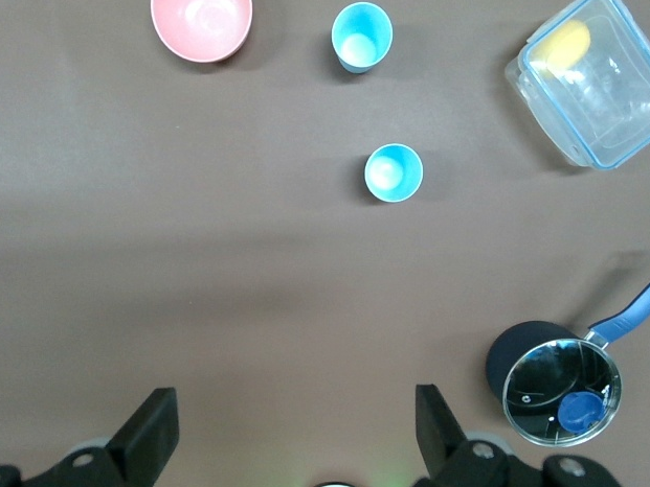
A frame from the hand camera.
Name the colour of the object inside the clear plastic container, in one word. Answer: Yellow
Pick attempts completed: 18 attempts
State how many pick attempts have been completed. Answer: 18 attempts
How distant is point (112, 64) from the pink bowl at pixel (201, 21)? [millimeters] Answer: 148
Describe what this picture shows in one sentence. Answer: A robot's dark gripper fingers are seen above a plain brownish-grey surface holding a pink bowl, two light blue cups, a clear container with a yellow item inside, and a dark pot with a glass lid and a blue handle.
Check whether the distance from the camera to point (112, 64) is below 300 mm. Answer: No.
depth from camera for the pink bowl at pixel (201, 21)
[millimeters] Answer: 577
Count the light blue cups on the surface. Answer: There are two light blue cups.
